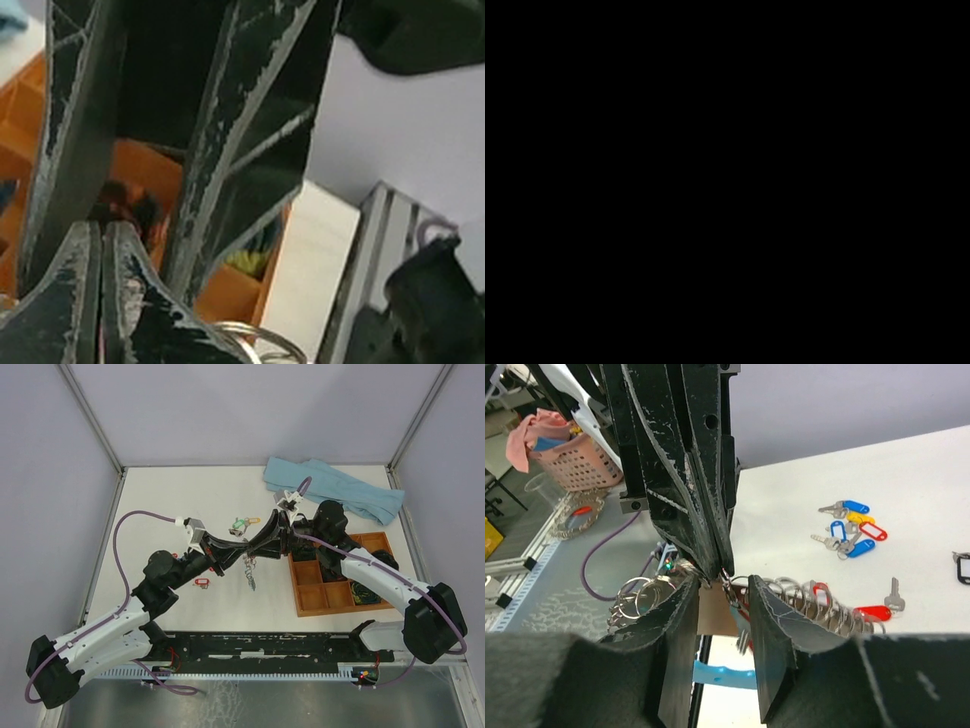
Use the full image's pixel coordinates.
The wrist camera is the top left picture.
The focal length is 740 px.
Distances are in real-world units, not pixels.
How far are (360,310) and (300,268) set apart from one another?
0.061 metres

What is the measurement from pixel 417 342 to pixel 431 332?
1.3 cm

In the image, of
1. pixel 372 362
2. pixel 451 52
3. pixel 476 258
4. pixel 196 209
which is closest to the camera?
pixel 196 209

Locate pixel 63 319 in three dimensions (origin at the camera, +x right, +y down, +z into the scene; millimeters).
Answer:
(-23, 18, 94)

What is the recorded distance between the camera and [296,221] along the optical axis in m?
0.726

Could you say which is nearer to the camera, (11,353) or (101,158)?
(11,353)

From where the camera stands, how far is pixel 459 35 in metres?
0.285

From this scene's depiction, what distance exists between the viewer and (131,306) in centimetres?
9.8

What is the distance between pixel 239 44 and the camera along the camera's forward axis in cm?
16.4

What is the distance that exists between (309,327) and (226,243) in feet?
1.476

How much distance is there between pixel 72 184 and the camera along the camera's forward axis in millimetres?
169

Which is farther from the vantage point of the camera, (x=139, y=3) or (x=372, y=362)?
(x=372, y=362)

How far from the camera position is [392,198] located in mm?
829

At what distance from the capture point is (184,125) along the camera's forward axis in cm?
21.1

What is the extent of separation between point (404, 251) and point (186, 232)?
0.635 m

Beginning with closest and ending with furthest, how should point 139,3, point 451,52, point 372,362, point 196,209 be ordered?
point 196,209
point 139,3
point 451,52
point 372,362

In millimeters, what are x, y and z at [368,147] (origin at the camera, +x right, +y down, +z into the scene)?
(132, -38, 826)

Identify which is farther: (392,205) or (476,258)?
(392,205)

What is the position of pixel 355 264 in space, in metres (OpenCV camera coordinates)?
(0.101, 0.075, 0.714)

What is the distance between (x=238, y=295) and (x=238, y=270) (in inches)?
0.71

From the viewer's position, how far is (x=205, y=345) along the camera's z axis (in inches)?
3.46

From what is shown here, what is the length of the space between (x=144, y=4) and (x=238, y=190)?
5.4cm

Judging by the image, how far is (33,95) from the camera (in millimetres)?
605
